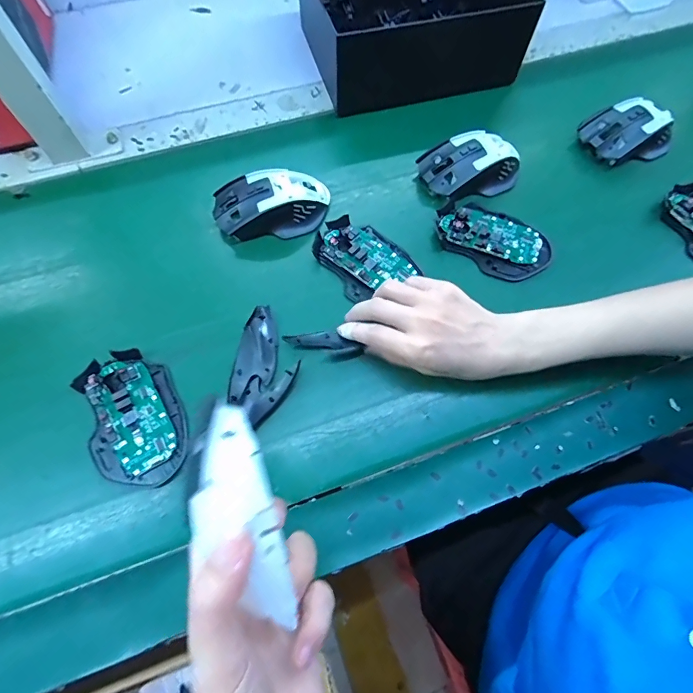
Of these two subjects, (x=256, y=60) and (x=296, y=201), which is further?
(x=256, y=60)

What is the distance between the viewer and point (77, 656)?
27.7 cm

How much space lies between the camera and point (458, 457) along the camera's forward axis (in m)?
0.329

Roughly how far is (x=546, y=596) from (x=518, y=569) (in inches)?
6.11

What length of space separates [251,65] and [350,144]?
0.176 meters

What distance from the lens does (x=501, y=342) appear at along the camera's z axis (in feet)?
1.007

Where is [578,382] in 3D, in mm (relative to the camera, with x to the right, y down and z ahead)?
(205, 32, 358)

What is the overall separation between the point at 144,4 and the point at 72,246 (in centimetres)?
38.5

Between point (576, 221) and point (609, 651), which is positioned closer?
point (609, 651)

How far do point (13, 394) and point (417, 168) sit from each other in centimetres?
44.5

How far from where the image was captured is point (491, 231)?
1.323 ft

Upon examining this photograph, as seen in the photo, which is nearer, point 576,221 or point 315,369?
point 315,369

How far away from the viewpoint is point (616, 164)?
1.458 ft

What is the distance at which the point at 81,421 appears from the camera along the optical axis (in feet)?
1.135

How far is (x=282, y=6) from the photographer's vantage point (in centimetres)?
57.5

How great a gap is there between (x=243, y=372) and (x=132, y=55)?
0.462 m

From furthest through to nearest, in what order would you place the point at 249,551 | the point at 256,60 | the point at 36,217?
the point at 256,60, the point at 36,217, the point at 249,551

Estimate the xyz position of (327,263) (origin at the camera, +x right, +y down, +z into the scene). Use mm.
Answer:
(-18, -79, 391)

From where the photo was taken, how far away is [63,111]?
39.7 centimetres

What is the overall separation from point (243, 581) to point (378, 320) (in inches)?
8.33

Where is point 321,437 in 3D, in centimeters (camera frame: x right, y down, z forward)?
(-2.1, 7.6, 33.9)

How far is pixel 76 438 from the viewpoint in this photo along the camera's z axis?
0.336 m

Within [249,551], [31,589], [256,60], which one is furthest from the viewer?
[256,60]
